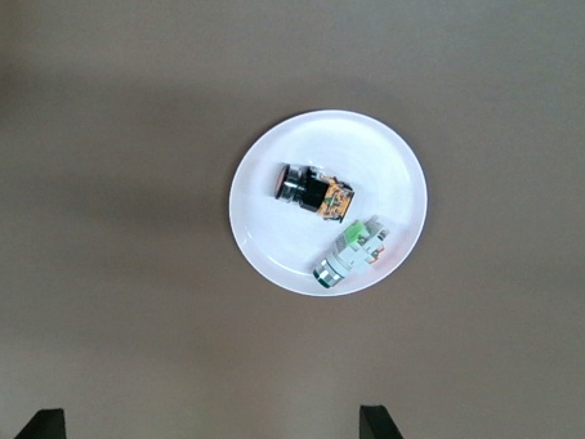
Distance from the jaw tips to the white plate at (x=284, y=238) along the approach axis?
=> about 33.6cm
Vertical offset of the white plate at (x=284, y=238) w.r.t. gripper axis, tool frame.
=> up 1.7cm
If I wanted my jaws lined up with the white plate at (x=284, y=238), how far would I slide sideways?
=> right 5.3cm
